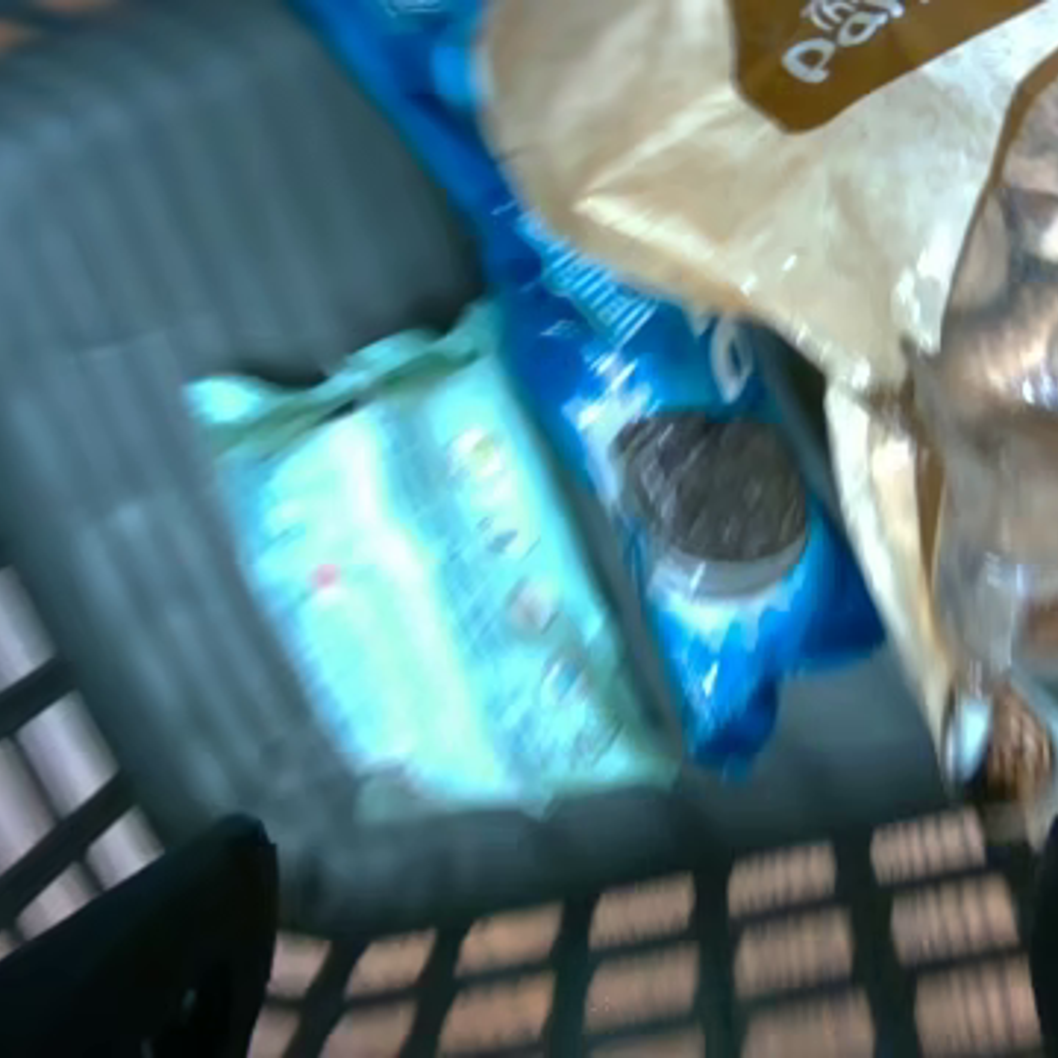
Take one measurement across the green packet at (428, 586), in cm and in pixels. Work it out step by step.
Physical size ≈ 11.4 cm
Opposite edges: (340, 371), (518, 806)
Apparent size = sqrt((518 - 340)^2 + (806 - 371)^2) = 470 px
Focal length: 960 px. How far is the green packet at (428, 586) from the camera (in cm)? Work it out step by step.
Distance from the camera = focal length * physical size / apparent size = 960 * 11.4 / 470 = 23.3 cm
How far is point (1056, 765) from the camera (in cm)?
20.8
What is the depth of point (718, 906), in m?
0.219
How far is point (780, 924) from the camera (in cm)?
20.9
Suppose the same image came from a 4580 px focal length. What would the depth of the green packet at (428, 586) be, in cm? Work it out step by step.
Distance from the camera = focal length * physical size / apparent size = 4580 * 11.4 / 470 = 111.1 cm
